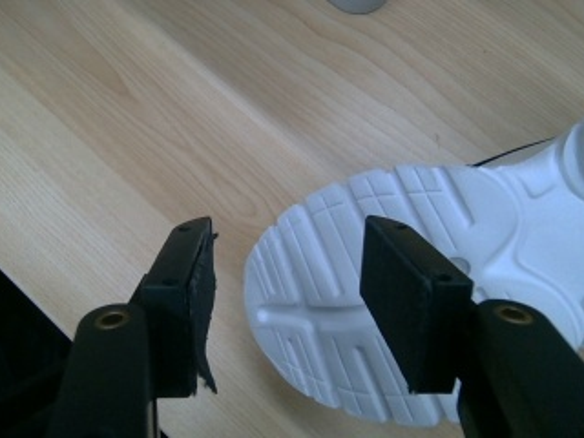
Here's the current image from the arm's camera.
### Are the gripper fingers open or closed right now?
The gripper fingers are open, with a clear gap between them.

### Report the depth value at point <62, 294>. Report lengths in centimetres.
Somewhere near 20.4 cm.

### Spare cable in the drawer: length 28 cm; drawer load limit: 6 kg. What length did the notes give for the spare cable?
28 cm

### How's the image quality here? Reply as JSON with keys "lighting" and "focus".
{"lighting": "soft and fairly even, no harsh glare", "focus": "slightly soft but details are readable"}

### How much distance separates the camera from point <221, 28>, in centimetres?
24.3 cm.

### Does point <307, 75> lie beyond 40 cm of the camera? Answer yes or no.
No.

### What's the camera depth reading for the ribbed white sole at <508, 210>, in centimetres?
I'd say 14.6 cm.

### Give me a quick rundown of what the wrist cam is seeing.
A white shoe is lying on a light wood-grain surface with its grooved sole facing the camera. Two black gripper fingers come in from the bottom, one over the sole and one to its left. Part of a grey object shows at the top edge, and there's a dark area at the lower left.

